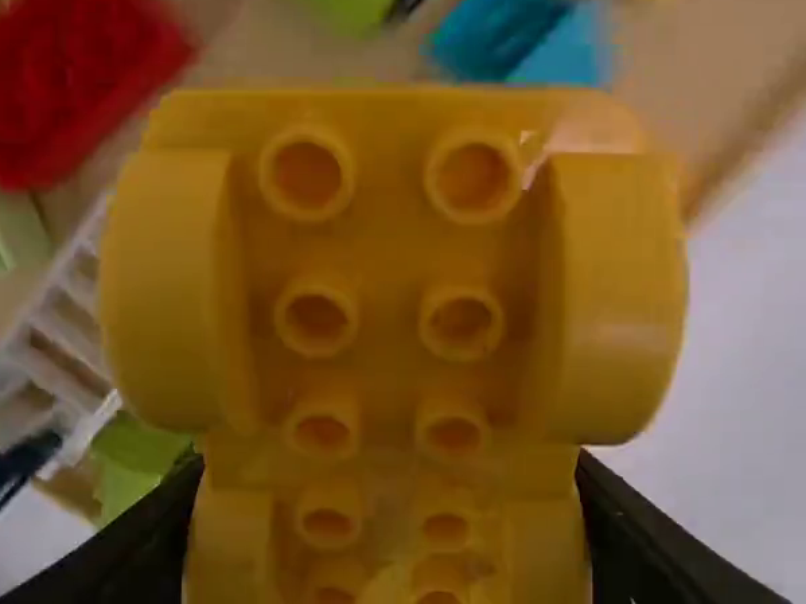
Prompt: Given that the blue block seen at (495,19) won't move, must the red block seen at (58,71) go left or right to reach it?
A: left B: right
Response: B

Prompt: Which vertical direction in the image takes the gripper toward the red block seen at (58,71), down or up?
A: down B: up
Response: B

